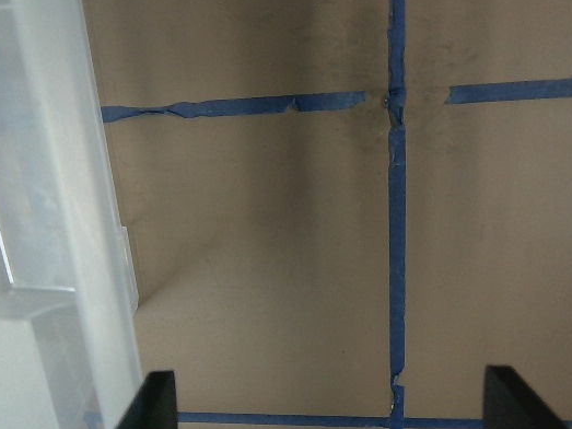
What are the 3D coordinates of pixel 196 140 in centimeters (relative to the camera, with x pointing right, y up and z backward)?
(-5.5, 4.6, -31.2)

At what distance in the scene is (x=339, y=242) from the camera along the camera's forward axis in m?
0.325

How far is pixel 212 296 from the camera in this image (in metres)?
0.355

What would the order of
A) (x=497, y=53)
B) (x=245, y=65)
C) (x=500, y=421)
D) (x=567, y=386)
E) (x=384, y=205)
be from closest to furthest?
(x=500, y=421) < (x=497, y=53) < (x=245, y=65) < (x=384, y=205) < (x=567, y=386)

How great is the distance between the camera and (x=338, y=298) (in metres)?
0.341

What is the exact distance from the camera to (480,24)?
0.262 m

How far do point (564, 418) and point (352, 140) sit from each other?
24.8cm

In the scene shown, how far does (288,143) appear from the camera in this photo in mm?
304

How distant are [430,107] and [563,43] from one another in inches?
2.94

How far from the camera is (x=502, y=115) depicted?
0.279 m

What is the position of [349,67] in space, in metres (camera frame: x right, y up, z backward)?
(0.036, 0.083, -0.281)

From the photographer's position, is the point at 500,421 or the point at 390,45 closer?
the point at 500,421

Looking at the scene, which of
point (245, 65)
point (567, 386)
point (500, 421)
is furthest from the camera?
point (567, 386)

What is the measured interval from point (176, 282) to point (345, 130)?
0.521ft

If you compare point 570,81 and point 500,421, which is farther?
point 570,81

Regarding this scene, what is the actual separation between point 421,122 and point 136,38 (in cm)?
17.3

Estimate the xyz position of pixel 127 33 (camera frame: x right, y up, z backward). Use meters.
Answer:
(-0.093, 0.106, -0.292)

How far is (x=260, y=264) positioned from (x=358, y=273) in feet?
0.212

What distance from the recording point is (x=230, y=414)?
0.397m

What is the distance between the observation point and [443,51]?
27.0 centimetres

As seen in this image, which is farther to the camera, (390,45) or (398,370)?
(398,370)

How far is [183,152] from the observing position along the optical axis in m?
0.316

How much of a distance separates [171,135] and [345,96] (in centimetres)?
11.0
